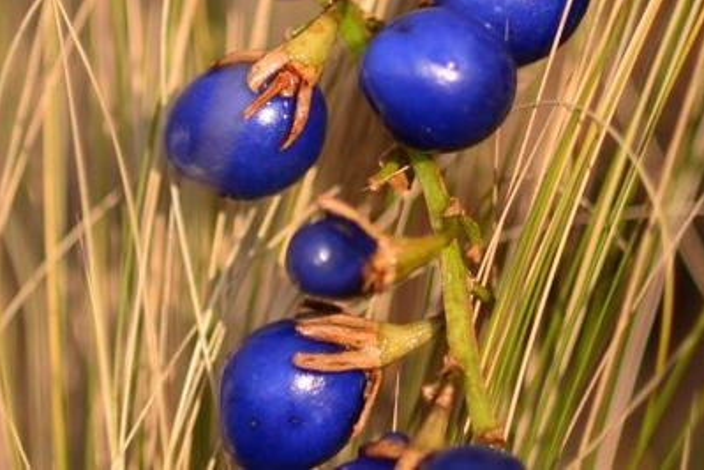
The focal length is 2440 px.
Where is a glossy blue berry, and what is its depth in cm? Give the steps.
Position in the image: (239, 136)
Edges: (168, 119), (318, 154)
Size in the image = sqrt((318 - 168)**2 + (154 - 119)**2) = 154 px
Physical size ~ 1.1 cm
Depth = focal length * physical size / size in the image = 2440 * 1.1 / 154 = 17.4 cm
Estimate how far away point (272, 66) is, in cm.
17.6
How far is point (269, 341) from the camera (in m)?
0.170
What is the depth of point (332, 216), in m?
0.163
